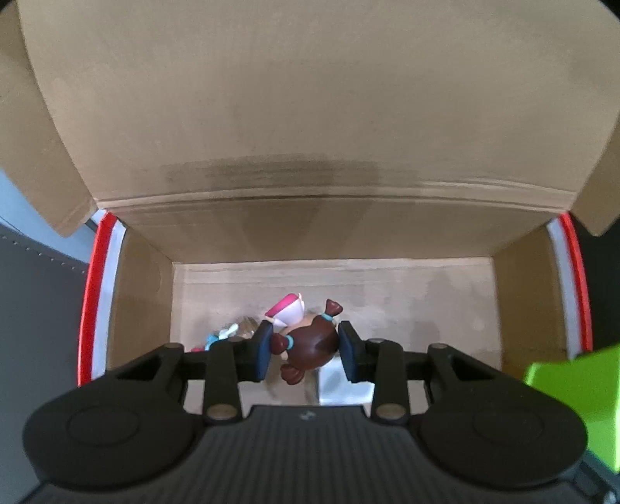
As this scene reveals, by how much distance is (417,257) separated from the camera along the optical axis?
23.6cm

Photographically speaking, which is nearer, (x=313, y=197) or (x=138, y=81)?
(x=138, y=81)

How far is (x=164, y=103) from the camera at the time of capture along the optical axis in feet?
0.31

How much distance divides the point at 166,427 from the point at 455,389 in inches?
2.96

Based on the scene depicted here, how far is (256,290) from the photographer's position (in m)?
0.23

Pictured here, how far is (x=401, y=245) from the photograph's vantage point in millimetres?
216

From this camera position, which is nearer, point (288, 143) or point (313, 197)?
point (288, 143)

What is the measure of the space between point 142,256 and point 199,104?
0.13 meters

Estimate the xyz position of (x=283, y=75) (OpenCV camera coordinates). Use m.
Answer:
(-0.012, -0.073, 0.097)

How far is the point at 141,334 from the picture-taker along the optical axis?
178mm

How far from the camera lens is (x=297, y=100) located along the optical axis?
0.11 meters

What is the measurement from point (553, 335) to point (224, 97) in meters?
0.25

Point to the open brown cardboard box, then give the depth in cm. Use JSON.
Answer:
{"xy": [310, 116], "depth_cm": 11.6}

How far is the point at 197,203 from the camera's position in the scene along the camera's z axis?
152mm

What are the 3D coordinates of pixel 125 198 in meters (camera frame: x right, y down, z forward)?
(-0.105, -0.034, 0.134)

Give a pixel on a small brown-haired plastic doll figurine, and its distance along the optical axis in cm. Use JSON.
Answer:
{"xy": [310, 343], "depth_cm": 13.6}

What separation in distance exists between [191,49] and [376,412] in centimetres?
13.2

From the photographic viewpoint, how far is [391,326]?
0.727ft

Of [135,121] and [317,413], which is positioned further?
[135,121]
